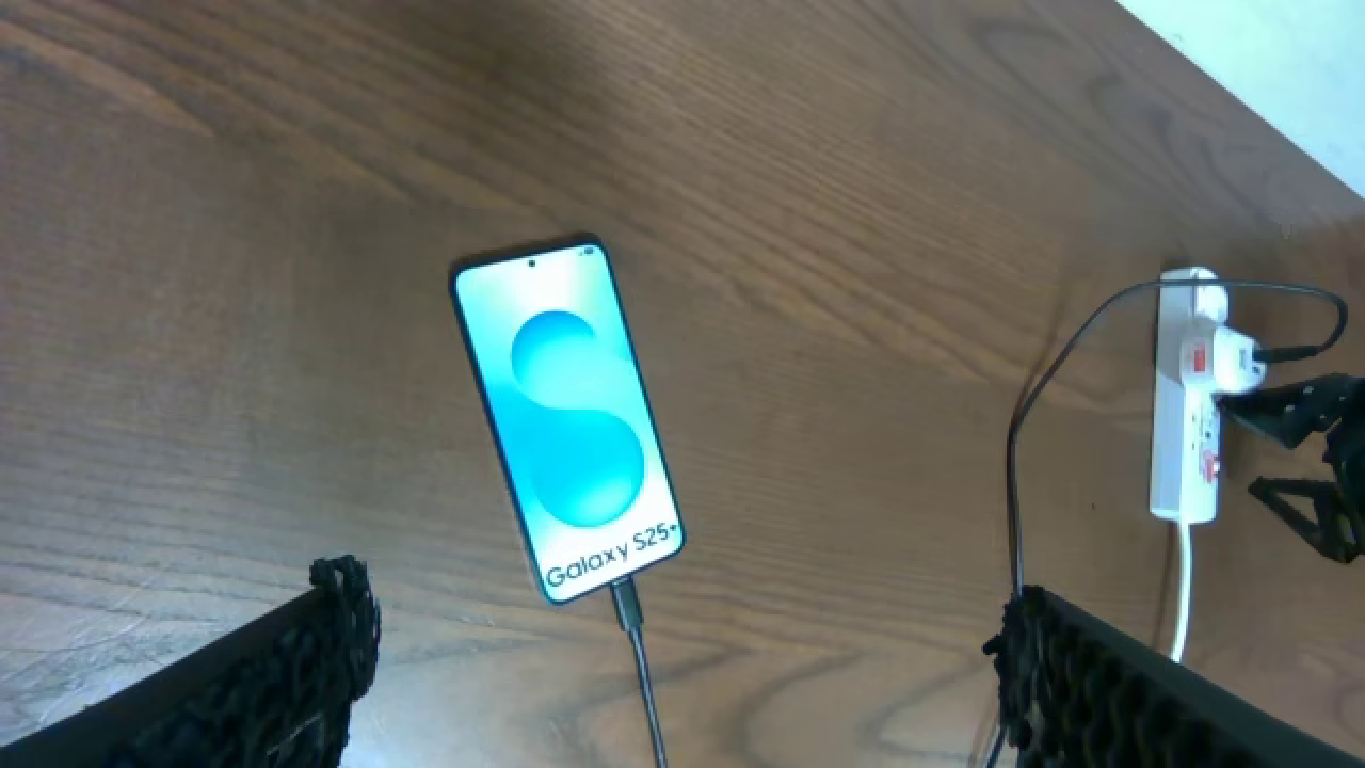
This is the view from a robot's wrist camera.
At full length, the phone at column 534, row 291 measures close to 15.9 centimetres.
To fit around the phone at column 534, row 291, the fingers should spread 7.3 centimetres.
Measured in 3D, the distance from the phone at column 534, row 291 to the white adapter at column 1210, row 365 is 50.0 centimetres.
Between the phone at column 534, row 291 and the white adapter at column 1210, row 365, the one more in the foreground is the phone.
